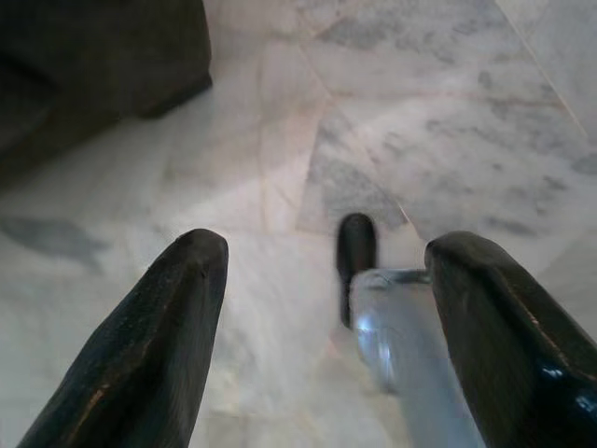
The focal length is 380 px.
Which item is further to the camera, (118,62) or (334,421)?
(334,421)

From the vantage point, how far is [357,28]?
63.9 cm

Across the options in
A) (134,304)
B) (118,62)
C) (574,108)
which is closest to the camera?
(134,304)

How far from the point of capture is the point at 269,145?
2.140ft

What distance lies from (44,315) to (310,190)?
551mm

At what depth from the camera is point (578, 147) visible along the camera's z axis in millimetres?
621

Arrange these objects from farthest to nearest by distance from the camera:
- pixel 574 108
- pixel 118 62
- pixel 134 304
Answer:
1. pixel 574 108
2. pixel 118 62
3. pixel 134 304

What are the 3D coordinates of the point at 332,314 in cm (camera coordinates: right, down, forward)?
(5.1, 15.3, 64.4)

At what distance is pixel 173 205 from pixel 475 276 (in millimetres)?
654

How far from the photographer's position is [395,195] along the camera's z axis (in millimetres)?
638

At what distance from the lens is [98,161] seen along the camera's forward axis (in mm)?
740

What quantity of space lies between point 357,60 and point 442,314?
62.9 cm

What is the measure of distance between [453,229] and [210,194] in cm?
42.1

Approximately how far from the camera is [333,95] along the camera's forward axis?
643 mm

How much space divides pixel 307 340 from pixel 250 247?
18.6 centimetres

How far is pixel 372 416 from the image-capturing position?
25.15 inches

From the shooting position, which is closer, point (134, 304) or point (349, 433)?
point (134, 304)

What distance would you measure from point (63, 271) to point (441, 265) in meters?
0.79

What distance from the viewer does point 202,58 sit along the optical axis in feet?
1.72

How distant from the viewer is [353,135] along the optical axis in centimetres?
64.2

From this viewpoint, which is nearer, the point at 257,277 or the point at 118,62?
the point at 118,62

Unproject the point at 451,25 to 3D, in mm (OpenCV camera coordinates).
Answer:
(251, -334, 631)

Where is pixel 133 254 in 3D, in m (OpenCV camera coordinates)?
(-0.306, 0.055, 0.683)
